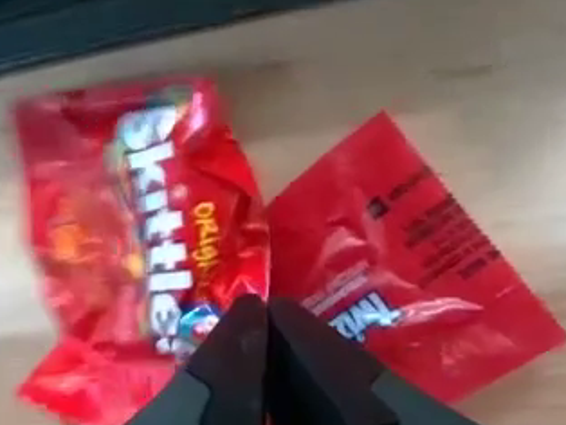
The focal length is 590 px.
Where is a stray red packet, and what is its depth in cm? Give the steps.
Location: (390, 263)
Opposite edges: (304, 173), (481, 387)
Apparent span = sqrt((481 - 304)^2 + (387 - 173)^2) = 278 px
Physical span: about 5.7 cm
Depth = focal length * physical span / apparent span = 590 * 5.7 / 278 = 12.1 cm
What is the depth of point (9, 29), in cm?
13.8
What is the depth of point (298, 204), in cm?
12.6
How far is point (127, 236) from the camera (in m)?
0.13
